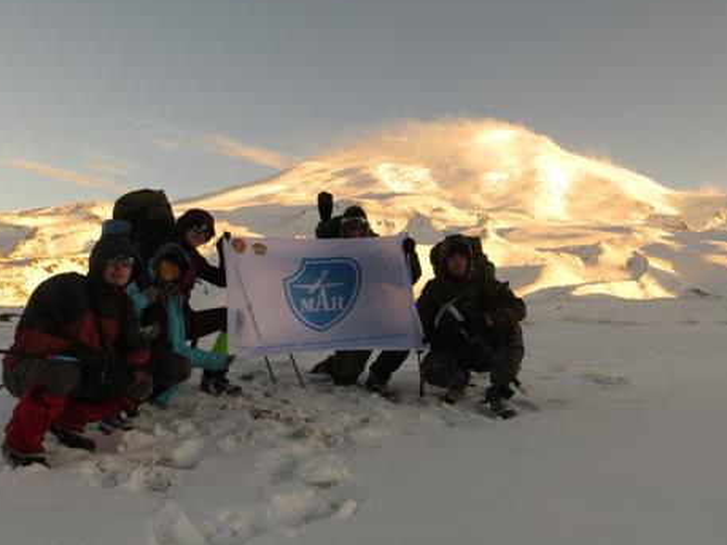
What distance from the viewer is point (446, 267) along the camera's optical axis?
15.2ft

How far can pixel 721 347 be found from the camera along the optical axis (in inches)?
278

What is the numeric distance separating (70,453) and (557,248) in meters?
30.0

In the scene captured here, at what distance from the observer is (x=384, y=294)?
5.05m

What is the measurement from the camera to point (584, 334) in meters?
8.48

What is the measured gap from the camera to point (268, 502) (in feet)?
8.00

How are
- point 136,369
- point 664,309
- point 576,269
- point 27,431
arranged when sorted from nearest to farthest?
point 27,431 → point 136,369 → point 664,309 → point 576,269

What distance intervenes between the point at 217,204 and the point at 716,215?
205 feet

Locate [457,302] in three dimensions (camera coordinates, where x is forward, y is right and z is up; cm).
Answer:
(464, 80, -26)

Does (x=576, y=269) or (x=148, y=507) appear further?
(x=576, y=269)

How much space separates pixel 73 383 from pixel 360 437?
69.0 inches

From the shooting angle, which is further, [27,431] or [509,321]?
[509,321]

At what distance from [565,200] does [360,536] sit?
67.1m

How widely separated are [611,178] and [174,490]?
276ft

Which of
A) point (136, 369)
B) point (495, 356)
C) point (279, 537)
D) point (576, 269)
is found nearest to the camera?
point (279, 537)

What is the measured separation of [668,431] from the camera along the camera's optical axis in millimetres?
3509

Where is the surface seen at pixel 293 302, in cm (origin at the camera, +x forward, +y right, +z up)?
(492, -66, -28)

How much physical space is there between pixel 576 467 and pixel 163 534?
2.09 m

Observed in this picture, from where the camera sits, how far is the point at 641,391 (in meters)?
4.64

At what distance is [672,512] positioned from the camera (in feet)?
7.76

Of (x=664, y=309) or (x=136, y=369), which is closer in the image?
(x=136, y=369)

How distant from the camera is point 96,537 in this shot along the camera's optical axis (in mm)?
2059

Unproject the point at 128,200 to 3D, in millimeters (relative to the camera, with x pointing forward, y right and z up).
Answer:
(4484, -2059, 626)
